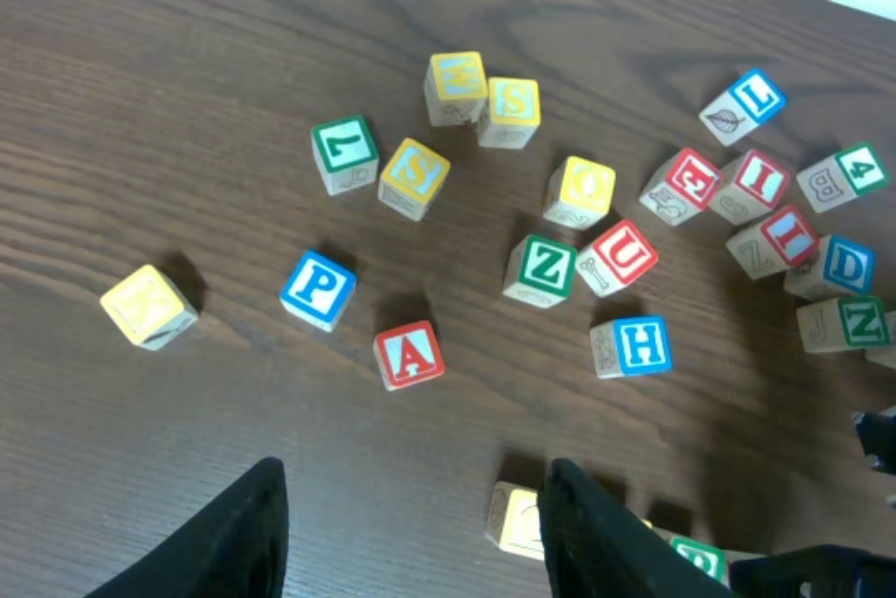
<question>Would moving the block at <146, 306> leftward in the camera view bring it horizontally closer to the yellow cube at <578, 200>?</question>
<answer>no</answer>
<question>From the viewpoint of someone standing in front of the camera but facing away from the lens, on which side, left or right, does the yellow cube at <578, 200> sit relative to the block at <146, 306>?</question>
<answer>right</answer>
<question>Printing this photo line by line beginning at the top, would the yellow cube at <578, 200> start printing later than the block at <146, 306>?</question>
<answer>no</answer>
